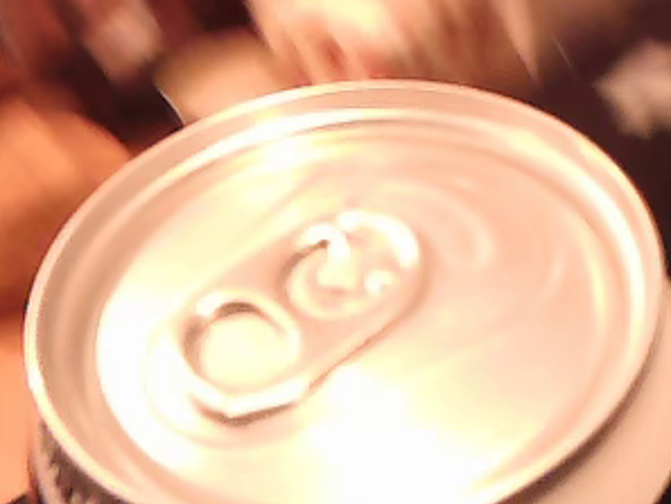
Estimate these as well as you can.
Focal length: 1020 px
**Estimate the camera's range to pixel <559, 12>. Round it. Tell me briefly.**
In this image, the depth of pixel <559, 12> is roughly 25 inches.

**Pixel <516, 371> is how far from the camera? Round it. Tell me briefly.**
In camera coordinates, pixel <516, 371> has a depth of 3 inches.

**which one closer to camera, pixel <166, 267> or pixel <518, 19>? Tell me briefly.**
Of pixel <166, 267> and pixel <518, 19>, the camera is closer to pixel <166, 267>.

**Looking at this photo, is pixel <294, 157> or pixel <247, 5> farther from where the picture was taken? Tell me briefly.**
Comparing pixel <247, 5> and pixel <294, 157>, the more distant object is pixel <247, 5>.

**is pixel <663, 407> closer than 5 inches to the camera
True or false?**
True.

